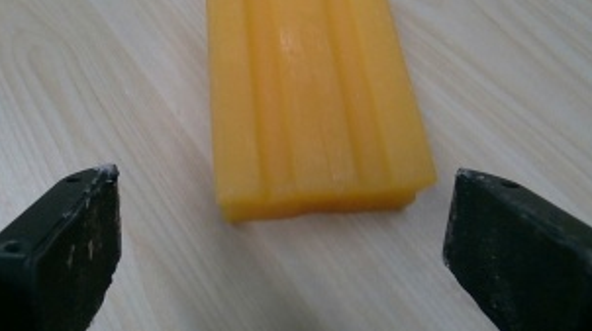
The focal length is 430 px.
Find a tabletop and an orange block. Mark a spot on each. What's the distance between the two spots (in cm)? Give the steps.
Tabletop: at (532, 40), depth ≈ 19.4 cm
Orange block: at (312, 77), depth ≈ 15.3 cm
Gap in the image plane ≈ 11.1 cm
Depth gap = 19.4 − 15.3 = 4.1 cm
Total distance = √(gap in the image plane² + depth gap²) = √(11.1² + 4.1²) = 11.8 cm
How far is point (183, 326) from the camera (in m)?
0.15
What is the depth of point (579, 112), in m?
0.18
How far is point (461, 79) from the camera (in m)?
0.19
